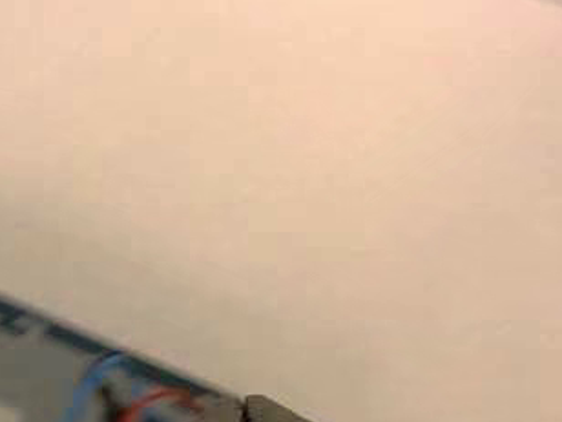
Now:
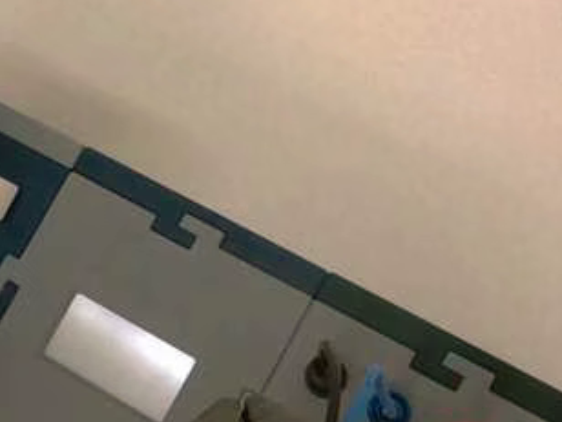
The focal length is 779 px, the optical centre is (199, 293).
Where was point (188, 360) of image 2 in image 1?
[19, 414]
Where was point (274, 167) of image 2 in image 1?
[98, 305]
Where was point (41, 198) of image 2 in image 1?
out of view
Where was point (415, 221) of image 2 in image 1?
[201, 338]
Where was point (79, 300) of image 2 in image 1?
out of view
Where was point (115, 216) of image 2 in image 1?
out of view
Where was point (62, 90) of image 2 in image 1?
out of view
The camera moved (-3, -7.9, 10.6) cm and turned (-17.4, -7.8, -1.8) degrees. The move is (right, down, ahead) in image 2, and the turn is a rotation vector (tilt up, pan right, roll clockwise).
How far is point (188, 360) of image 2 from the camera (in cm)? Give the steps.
Same point in image 1: (19, 414)
Lens distortion: small
Corrected for the turn = (19, 414) rotated by (17.4, 7.8, 1.8) degrees = (129, 171)
Parallax in y = 171 − 360 = -189 px
Pixels from centre = 171 − 293 = -122 px
Depth = (focal length × move down − pixels from centre × move ahead) ÷ parallax = (779 × (-7.9) − (-122) × 10.6) ÷ (-189) = (-6154.1 − (-1293.2)) ÷ (-189) = -4860.9 ÷ (-189) = 25.7 cm
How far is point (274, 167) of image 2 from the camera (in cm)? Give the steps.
Same point in image 1: (98, 305)
Lens distortion: small
Corrected for the turn = (98, 305) rotated by (17.4, 7.8, 1.8) degrees = (207, 61)
Parallax in y = 61 − 167 = -106 px
Pixels from centre = 61 − 293 = -232 px
Depth = (focal length × move down − pixels from centre × move ahead) ÷ parallax = (779 × (-7.9) − (-232) × 10.6) ÷ (-106) = (-6154.1 − (-2459.2)) ÷ (-106) = -3694.9 ÷ (-106) = 34.9 cm
